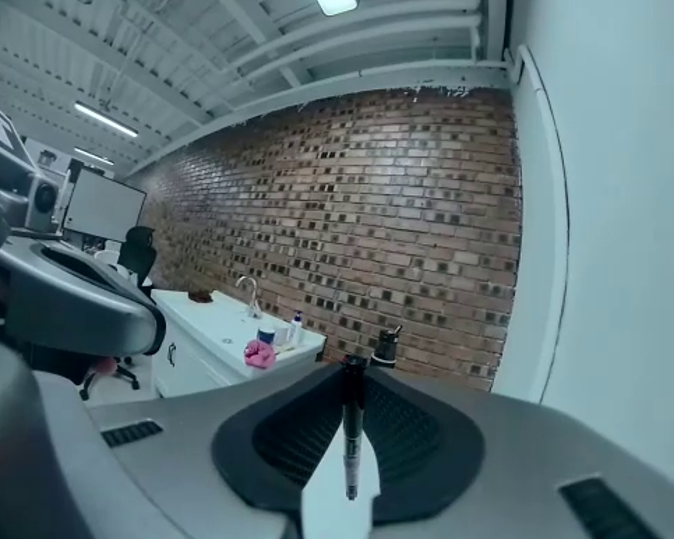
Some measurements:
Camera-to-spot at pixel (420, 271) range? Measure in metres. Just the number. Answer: 0.933
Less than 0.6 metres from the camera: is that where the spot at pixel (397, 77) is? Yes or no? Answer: No.
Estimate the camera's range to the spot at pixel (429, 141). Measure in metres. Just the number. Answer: 0.981
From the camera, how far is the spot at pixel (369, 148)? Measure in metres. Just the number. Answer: 1.139
